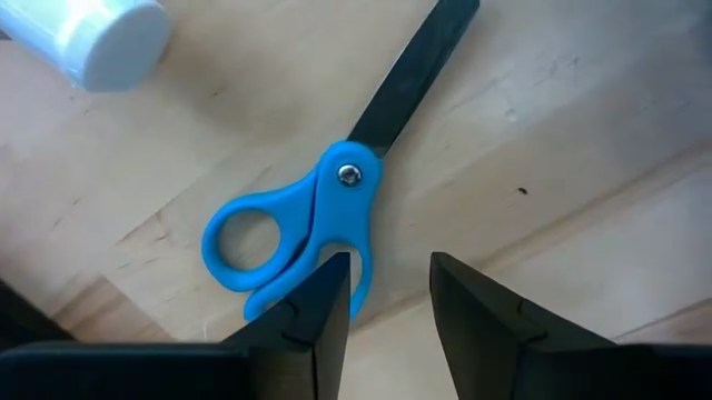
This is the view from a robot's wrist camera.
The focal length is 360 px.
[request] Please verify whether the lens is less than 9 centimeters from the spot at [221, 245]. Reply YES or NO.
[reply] NO
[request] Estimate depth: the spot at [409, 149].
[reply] 10.5 centimeters
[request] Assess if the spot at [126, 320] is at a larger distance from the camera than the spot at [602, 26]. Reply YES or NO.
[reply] YES
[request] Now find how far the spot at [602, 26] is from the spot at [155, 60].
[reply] 11.7 centimeters
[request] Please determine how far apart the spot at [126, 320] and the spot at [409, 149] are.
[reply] 12.4 centimeters
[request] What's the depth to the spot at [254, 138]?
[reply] 10.6 centimeters
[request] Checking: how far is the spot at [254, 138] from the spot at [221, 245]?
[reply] 4.0 centimeters
